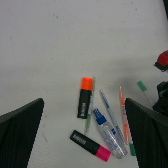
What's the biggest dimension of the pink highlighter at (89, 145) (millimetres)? around 104mm
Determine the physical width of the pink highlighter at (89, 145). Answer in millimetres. around 26mm
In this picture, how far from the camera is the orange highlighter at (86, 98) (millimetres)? around 341mm
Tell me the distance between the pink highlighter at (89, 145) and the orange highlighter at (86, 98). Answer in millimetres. around 110mm
